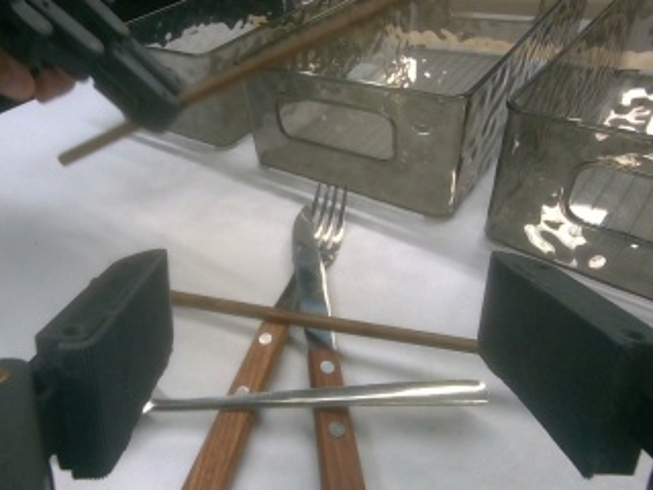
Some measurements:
**Question:** Distance of the trays at [425, 70] from the lens? Round it.
**Answer:** Approx. 43 centimetres.

**Question:** In terms of depth, which comes first from the camera: the point at [315, 117] or the point at [641, 54]?
**Answer:** The point at [315, 117].

**Question:** I wonder if the point at [460, 356] is further away from the camera than the point at [47, 356]. Write 1 for yes and 0 for no.
**Answer:** 1

**Question:** Compute the depth of the point at [503, 88] in camera coordinates. Round it.
**Answer:** Approx. 26 centimetres.

